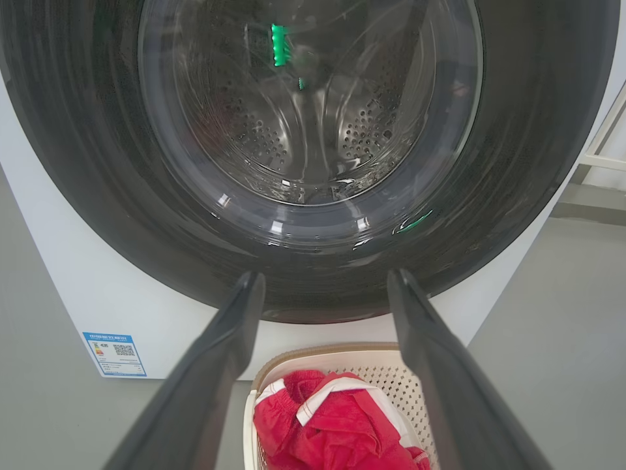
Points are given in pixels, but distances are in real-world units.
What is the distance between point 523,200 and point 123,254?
1.354 feet

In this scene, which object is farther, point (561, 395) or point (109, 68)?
point (561, 395)

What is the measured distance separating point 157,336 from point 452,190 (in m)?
0.436

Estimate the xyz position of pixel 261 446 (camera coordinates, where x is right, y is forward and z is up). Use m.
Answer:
(-0.063, 0.398, -0.263)

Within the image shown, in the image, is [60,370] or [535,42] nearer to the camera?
[535,42]

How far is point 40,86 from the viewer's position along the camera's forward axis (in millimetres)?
237

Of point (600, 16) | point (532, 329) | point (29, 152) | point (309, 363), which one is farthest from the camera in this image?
point (532, 329)

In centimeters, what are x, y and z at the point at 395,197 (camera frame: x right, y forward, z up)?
(9.4, 35.9, 4.2)

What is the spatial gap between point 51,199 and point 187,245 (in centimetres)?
14.6

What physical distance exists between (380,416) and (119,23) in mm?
491

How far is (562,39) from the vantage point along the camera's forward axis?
225 mm

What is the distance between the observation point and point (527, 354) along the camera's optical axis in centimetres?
65.9

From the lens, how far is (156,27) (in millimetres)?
262

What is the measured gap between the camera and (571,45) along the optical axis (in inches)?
8.88

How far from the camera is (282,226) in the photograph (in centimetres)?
38.1

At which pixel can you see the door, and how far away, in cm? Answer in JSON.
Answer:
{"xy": [71, 163], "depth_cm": 27.7}

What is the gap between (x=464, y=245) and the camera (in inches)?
13.41

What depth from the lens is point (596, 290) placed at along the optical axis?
858mm
